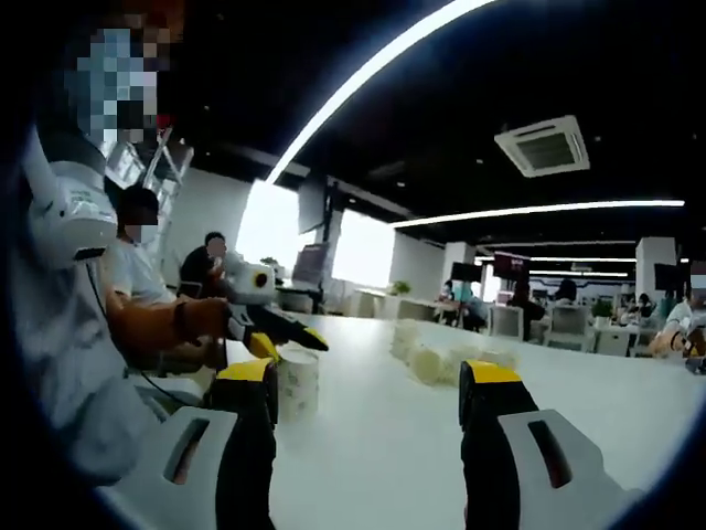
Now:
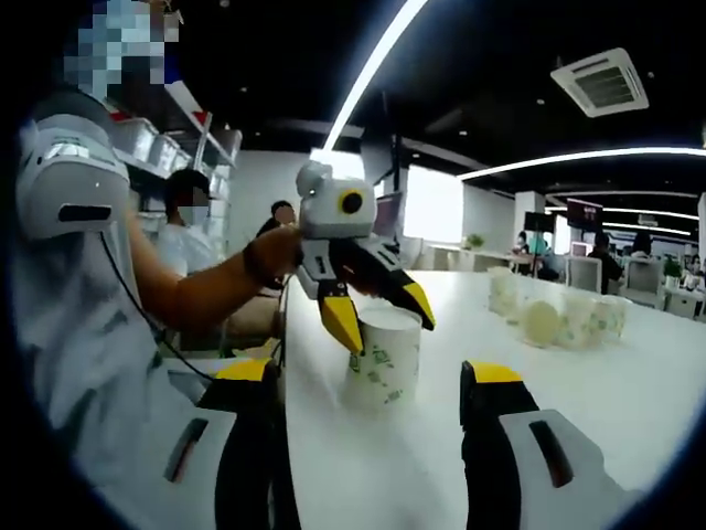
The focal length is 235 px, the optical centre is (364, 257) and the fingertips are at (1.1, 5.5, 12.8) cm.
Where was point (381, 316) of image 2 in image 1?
[291, 353]
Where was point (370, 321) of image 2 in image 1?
[284, 356]
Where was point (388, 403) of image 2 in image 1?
[298, 412]
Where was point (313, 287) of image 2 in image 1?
[241, 329]
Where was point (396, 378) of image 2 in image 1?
[303, 394]
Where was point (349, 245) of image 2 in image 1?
[259, 308]
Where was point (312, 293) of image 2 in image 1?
[240, 333]
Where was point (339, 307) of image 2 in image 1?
[265, 341]
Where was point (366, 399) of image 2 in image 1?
[285, 407]
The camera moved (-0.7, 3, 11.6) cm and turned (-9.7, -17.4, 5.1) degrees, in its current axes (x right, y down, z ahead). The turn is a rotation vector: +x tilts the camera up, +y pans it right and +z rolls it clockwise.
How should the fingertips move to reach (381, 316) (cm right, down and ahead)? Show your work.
Same point in image 1: (291, 353)
Lens distortion: small
With the camera's turn undone = (291, 353) rotated by (9.7, 17.4, -5.1) degrees = (373, 309)
Parallax in x = 373 - 381 = -8 px, too small to triangulate
Depth ~ 18.4 cm
Right of the camera = (x - centre x) * depth / focal length = (381 - 364) * 18.4 / 235 = 1.3 cm
Down from the camera = (y - centre y) * depth / focal length = (316 - 257) * 18.4 / 235 = 4.6 cm
Offset = (right, down, depth) - fingertips = (1.3, 4.6, 18.4) - (1.1, 5.5, 12.8) = (0.2, -0.9, 5.6) cm
Between the fingers? no
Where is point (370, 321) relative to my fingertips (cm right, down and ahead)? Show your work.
Same point in image 1: (284, 356)
Lens distortion: too large to triangulate
Depth ~ 17.1 cm
Right of the camera = (x - centre x) * depth / focal length = (370 - 364) * 17.1 / 235 = 0.4 cm
Down from the camera = (y - centre y) * depth / focal length = (321 - 257) * 17.1 / 235 = 4.7 cm
Offset = (right, down, depth) - fingertips = (0.4, 4.7, 17.1) - (1.1, 5.5, 12.8) = (-0.7, -0.8, 4.3) cm
Between the fingers? no
